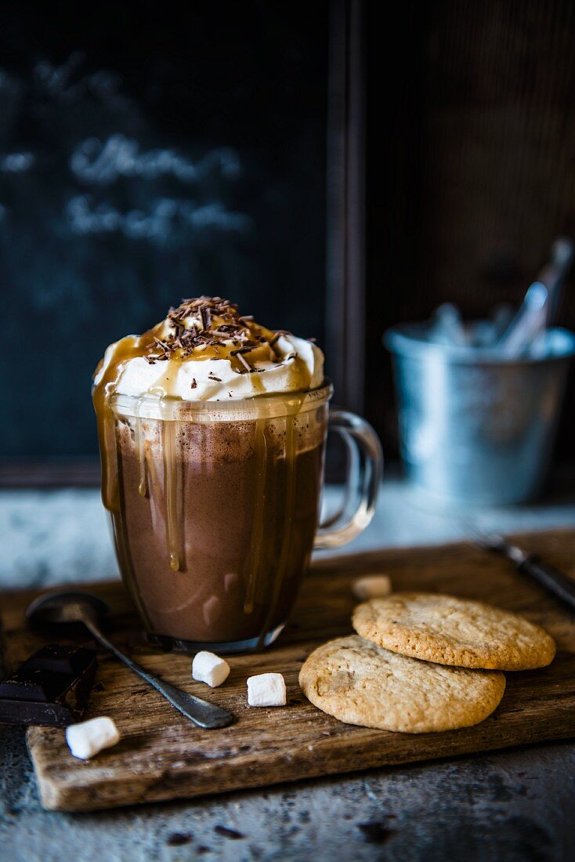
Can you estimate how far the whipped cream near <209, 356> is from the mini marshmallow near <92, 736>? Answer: Close to 14.1 cm.
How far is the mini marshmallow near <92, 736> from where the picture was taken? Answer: Close to 41.6 cm.
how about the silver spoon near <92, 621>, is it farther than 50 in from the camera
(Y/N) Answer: N
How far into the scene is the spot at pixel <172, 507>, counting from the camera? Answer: Around 46.1 cm.
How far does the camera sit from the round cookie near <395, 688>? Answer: Around 43.6 cm.
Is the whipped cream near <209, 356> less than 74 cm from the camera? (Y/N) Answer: Y
